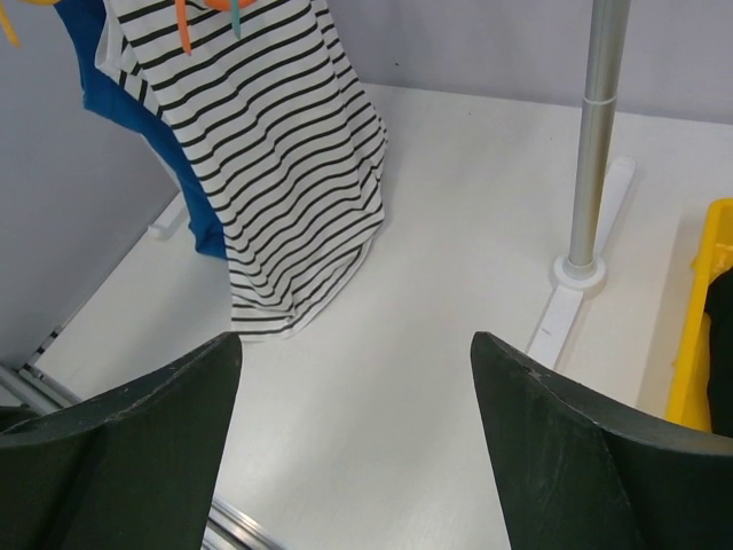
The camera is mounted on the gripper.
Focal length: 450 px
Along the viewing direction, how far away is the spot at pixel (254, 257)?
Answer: 0.527 m
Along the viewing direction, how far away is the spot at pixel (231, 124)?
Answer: 0.453 m
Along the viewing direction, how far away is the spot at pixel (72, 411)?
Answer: 0.082 m
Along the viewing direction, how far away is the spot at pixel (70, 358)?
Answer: 0.670 m
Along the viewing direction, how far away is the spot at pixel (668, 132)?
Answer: 0.618 m
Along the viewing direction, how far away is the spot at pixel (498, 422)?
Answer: 0.120 m
